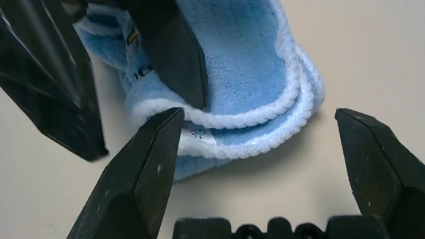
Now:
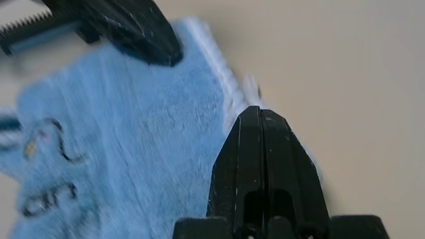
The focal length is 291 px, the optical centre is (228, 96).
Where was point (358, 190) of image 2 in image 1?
hidden
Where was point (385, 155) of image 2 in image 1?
[366, 99]
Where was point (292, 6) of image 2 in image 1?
out of view
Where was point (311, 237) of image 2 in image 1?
on the gripper
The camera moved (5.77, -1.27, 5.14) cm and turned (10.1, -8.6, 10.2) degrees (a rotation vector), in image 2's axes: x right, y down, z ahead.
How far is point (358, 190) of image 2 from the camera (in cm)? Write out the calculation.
Match in image 1: hidden, so can't triangulate
Depth: about 13.7 cm
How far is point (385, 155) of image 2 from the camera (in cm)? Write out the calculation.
Match in image 1: (366, 99)
Lens distortion: small
Corrected for the turn = (366, 99) rotated by (-10.1, 8.6, -10.2) degrees = (429, 122)
Parallax in x = 429 - 385 = 44 px
Pixels from centre = 429 - 228 = 201 px
Depth = (focal length * move right - pixels from centre * move ahead) / parallax = (291 * 5.77 - 201 * 5.14) / 44 = (1679.07 - 1033.14) / 44 = 645.93 / 44 = 14.7 cm
